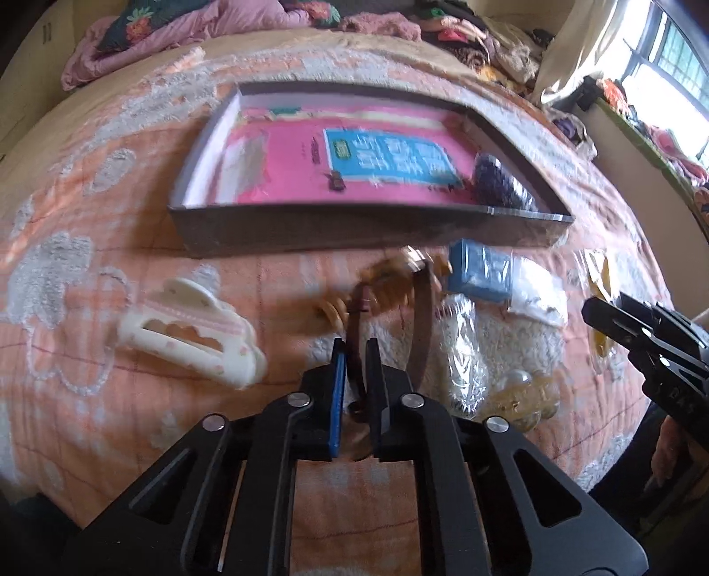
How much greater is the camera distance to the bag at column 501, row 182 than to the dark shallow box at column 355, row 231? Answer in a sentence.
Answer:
The bag at column 501, row 182 is farther from the camera than the dark shallow box at column 355, row 231 by 4.3 centimeters.
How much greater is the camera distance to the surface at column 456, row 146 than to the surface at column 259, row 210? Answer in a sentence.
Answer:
The surface at column 456, row 146 is farther from the camera than the surface at column 259, row 210 by 14.7 centimeters.
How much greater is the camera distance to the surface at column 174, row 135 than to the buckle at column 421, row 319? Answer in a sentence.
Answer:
The surface at column 174, row 135 is farther from the camera than the buckle at column 421, row 319 by 8.0 centimeters.
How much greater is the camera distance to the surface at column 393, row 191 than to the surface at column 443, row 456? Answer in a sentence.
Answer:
The surface at column 393, row 191 is farther from the camera than the surface at column 443, row 456 by 14.9 centimeters.
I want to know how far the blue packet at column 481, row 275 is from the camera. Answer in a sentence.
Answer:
The range from the camera to the blue packet at column 481, row 275 is 15.0 centimeters.
